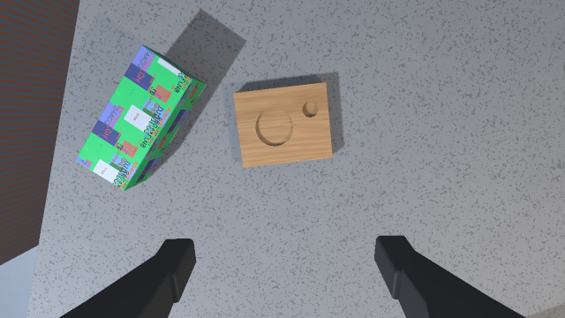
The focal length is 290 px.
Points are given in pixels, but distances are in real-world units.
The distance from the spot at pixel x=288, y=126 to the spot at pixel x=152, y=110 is 14.9 centimetres.
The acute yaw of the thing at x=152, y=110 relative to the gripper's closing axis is 55°.
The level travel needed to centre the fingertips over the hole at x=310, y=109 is 6.2 centimetres.
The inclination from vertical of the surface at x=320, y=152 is 90°.
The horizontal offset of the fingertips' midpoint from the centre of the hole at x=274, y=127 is 3.3 centimetres.
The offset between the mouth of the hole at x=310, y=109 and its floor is 0.5 centimetres.
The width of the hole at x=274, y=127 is 4.5 centimetres.
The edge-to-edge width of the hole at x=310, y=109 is 1.8 centimetres.
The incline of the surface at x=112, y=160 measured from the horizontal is 0°.
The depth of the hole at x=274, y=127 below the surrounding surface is 0.4 centimetres.
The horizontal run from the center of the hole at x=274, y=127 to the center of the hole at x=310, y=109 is 4.7 centimetres.
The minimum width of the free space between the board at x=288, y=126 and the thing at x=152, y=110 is 3.6 centimetres.
